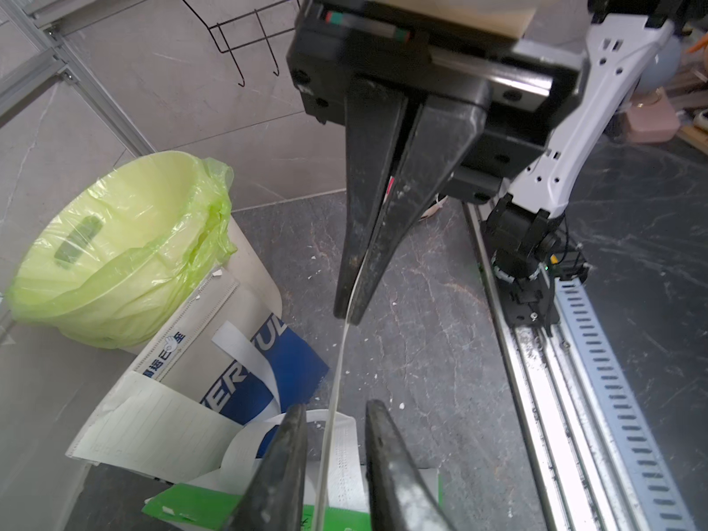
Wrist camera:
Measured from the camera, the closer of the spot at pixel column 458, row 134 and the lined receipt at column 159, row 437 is the spot at pixel column 458, row 134.
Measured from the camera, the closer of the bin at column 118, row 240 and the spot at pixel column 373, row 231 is the spot at pixel column 373, row 231.
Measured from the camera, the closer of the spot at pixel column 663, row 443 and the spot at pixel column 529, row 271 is the spot at pixel column 663, row 443.
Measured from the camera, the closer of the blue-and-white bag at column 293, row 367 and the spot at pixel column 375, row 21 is the spot at pixel column 375, row 21.
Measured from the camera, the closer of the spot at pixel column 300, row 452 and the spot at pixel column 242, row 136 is the spot at pixel column 300, row 452.
